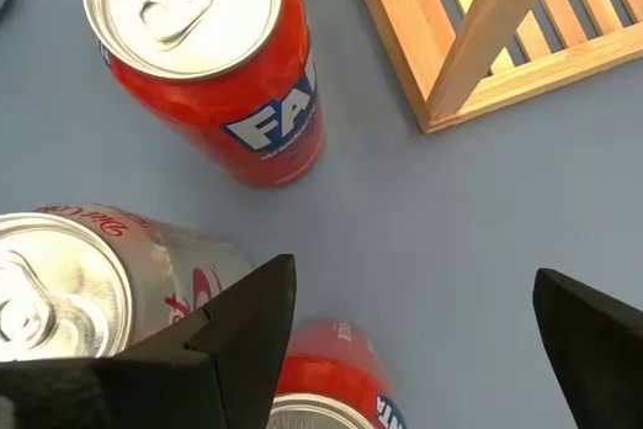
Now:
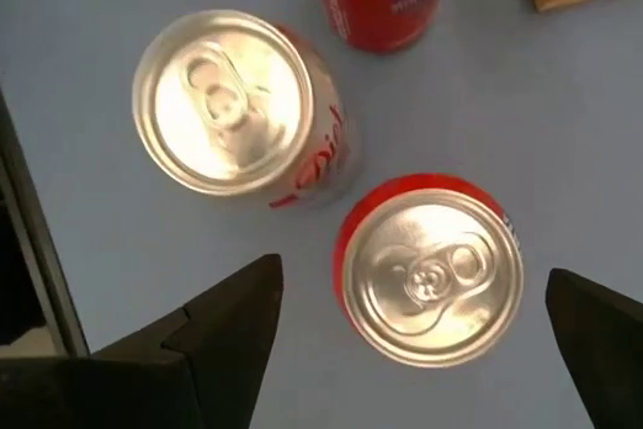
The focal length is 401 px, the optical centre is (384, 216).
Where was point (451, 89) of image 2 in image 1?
[348, 218]
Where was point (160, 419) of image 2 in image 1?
on the gripper
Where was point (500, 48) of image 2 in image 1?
[392, 174]
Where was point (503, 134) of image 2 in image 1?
[406, 259]
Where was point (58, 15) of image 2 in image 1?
out of view
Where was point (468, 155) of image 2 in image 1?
[373, 284]
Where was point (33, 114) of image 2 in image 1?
out of view
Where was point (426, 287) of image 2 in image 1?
out of view
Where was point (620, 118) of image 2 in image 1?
[518, 230]
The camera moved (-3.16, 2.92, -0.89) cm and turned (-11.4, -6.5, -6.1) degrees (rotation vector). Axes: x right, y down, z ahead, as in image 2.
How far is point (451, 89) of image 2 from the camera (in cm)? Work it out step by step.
Same point in image 1: (348, 218)
Lens distortion: small
With the camera's turn undone = (348, 218) rotated by (11.4, 6.5, 6.1) degrees = (398, 136)
Parallax in x = 398 - 451 = -53 px
Pixels from centre = 398 - 384 = 14 px
Depth = (focal length * move right - pixels from centre * move ahead) / parallax = (401 * (-3.16) - 14 * (-0.89)) / (-53) = (-1267.16 - (-12.46)) / (-53) = -1254.7 / (-53) = 23.7 cm
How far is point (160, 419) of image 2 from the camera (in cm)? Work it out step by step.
Same point in image 1: it moves with the camera, so can't triangulate
Depth: about 5.5 cm
